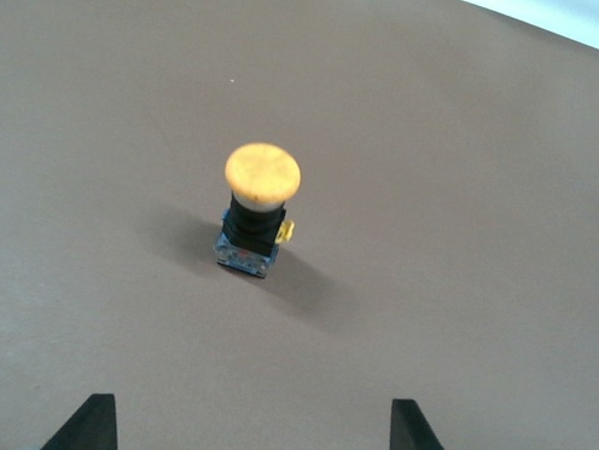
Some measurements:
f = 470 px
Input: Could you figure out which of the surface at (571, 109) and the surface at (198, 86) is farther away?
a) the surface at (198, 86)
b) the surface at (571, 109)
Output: b
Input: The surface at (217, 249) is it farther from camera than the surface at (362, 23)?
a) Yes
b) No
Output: b
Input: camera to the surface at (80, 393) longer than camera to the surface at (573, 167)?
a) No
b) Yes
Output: a
